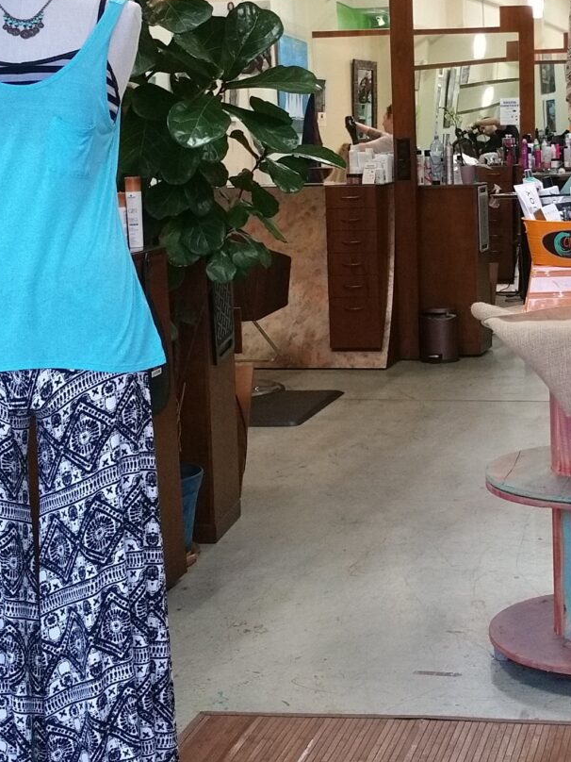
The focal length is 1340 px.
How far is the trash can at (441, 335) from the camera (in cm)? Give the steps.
Opposite edges: (439, 308), (439, 363)
Actual size ≈ 33.6 cm
Size in pixels = 363 - 308 = 55 px
Depth = focal length * actual size / size in pixels = 1340 * 33.6 / 55 = 818.6 cm
